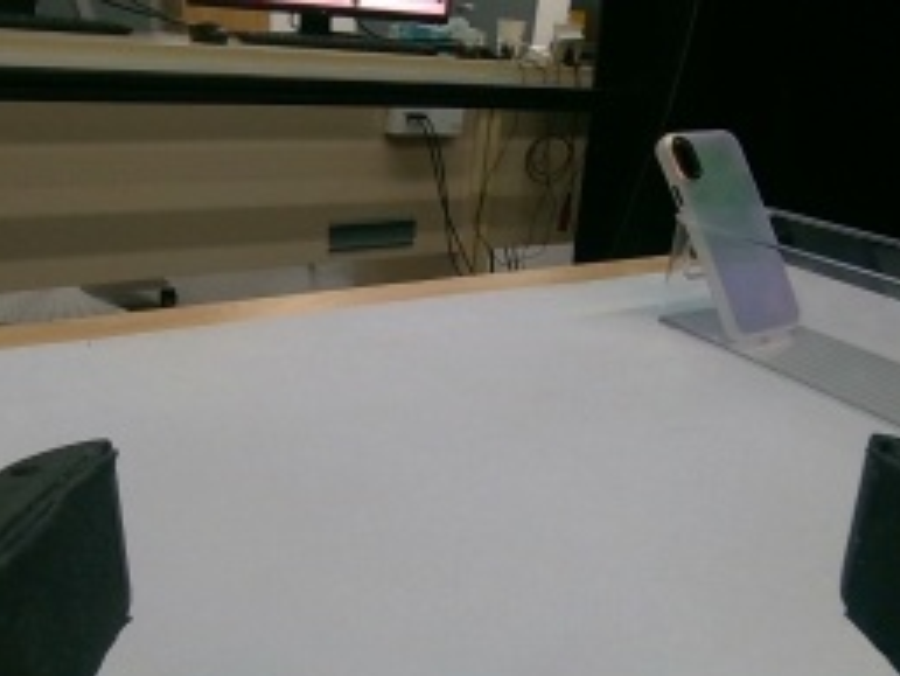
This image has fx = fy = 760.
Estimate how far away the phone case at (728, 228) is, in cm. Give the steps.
True size ≈ 14.6 cm
Edge pixels: (692, 136), (770, 335)
Size in the image = √((770 - 692)² + (335 - 136)²) = 214 px
Distance from the camera = focal length × true size / size in the image = 760 × 14.6 / 214 = 51.9 cm
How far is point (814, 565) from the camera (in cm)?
28.4
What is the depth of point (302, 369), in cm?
41.7
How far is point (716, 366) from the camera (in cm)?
46.2
